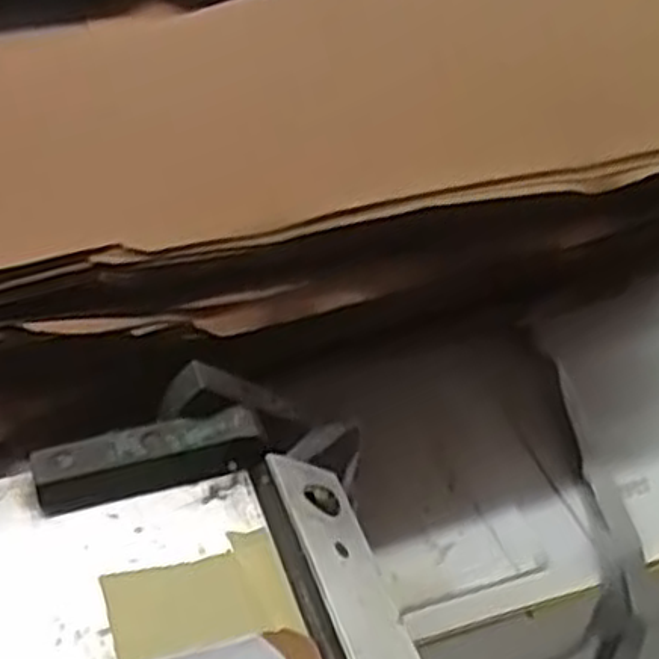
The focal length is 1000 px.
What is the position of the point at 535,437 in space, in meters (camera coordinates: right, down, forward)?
(0.111, 0.058, 0.541)

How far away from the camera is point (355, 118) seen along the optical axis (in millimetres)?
651

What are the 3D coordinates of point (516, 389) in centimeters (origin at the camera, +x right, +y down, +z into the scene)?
(10.5, 3.3, 56.8)

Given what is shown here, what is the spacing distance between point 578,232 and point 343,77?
21.0cm

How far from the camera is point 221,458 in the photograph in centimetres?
37.2

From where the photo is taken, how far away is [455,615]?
47.3 cm

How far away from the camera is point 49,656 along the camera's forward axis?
0.320 metres

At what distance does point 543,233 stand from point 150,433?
22.0 centimetres

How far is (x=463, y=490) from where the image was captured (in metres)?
0.515

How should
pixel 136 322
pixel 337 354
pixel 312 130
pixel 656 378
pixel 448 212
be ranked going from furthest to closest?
pixel 312 130, pixel 656 378, pixel 337 354, pixel 448 212, pixel 136 322

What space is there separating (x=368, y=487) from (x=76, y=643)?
0.214 meters

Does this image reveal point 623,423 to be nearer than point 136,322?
No

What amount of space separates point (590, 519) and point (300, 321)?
0.611ft

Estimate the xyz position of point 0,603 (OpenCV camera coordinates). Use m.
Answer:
(-0.108, 0.090, 0.331)

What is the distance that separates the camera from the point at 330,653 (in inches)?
12.90

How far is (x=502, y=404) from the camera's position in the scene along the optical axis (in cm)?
55.9

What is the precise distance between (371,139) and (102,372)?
311mm

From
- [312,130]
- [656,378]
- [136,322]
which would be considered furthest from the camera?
[312,130]

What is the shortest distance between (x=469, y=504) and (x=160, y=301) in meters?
0.197

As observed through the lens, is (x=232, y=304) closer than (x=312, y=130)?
Yes

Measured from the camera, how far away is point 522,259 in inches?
19.26

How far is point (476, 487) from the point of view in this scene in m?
0.517

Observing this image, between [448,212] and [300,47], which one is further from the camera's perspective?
[300,47]
